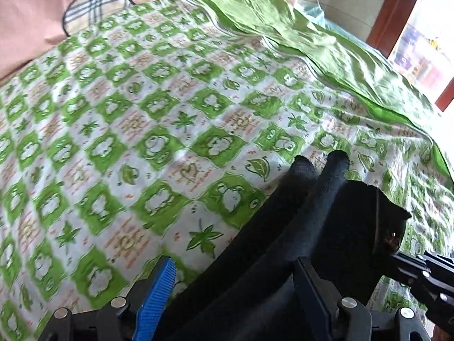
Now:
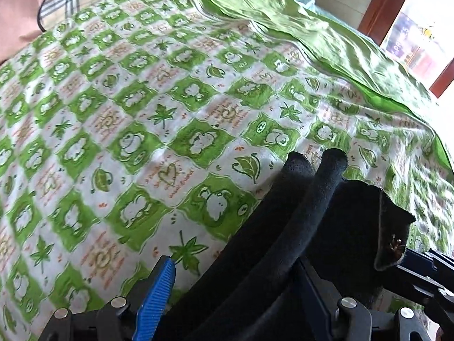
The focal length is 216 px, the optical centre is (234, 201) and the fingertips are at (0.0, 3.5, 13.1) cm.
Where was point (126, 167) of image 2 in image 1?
[151, 164]
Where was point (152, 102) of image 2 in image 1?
[174, 109]
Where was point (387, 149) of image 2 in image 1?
[384, 155]
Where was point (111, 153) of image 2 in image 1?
[137, 152]
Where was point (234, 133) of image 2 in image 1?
[247, 139]
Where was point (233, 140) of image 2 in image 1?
[246, 145]
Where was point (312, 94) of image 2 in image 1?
[317, 106]
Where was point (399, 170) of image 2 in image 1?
[396, 175]
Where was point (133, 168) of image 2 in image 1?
[158, 165]
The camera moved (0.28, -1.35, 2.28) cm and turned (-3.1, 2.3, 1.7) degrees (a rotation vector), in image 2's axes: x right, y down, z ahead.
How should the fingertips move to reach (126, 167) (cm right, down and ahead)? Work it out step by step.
Match in image 1: (151, 164)
Lens distortion: too large to triangulate
Estimated depth ~ 15.0 cm
Right of the camera ~ -8.3 cm
Down from the camera ~ -2.7 cm
Offset = (right, down, depth) - fingertips = (-8.3, -2.7, 15.0) - (0.0, 3.5, 13.1) = (-8.3, -6.2, 1.9) cm
If I closed now, would that point be between the fingertips? no
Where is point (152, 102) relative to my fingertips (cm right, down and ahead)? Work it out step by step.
Match in image 1: (174, 109)
Lens distortion: too large to triangulate
Estimated depth ~ 17.9 cm
Right of the camera ~ -7.8 cm
Down from the camera ~ -9.4 cm
Offset = (right, down, depth) - fingertips = (-7.8, -9.4, 17.9) - (0.0, 3.5, 13.1) = (-7.8, -12.9, 4.8) cm
If I closed now, would that point be between the fingertips? no
